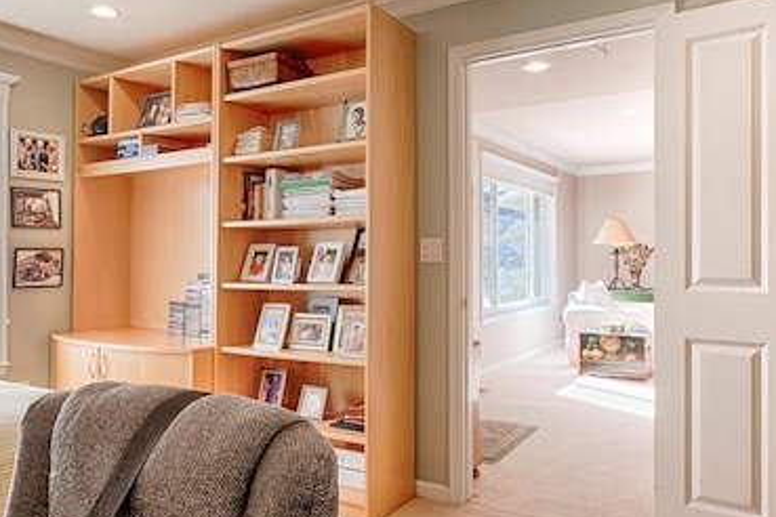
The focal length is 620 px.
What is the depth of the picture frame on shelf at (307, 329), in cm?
316.5
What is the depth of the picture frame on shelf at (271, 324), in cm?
328.9
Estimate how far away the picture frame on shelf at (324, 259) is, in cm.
314.8
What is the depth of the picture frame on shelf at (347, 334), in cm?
300.2
